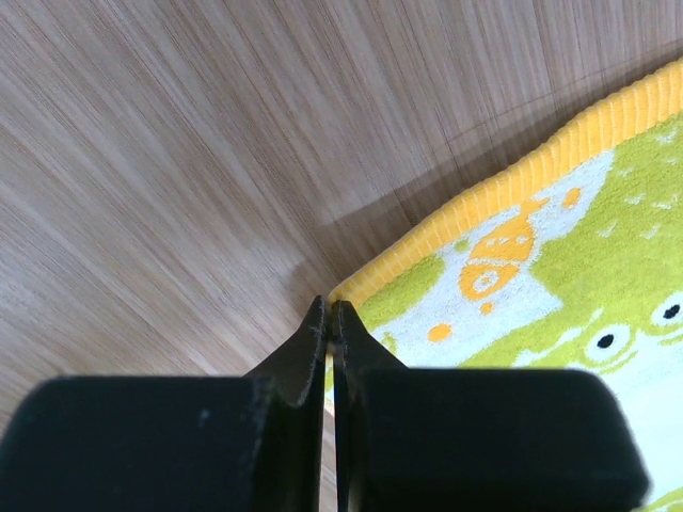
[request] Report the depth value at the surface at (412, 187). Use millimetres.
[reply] 152 millimetres
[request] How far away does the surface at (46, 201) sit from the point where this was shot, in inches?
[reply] 5.2 inches
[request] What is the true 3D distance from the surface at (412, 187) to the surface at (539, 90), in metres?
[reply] 0.053 metres
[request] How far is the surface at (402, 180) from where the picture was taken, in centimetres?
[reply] 15.0 centimetres
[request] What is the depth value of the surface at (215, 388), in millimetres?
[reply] 34 millimetres
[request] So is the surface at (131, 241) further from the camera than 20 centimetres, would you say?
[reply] no
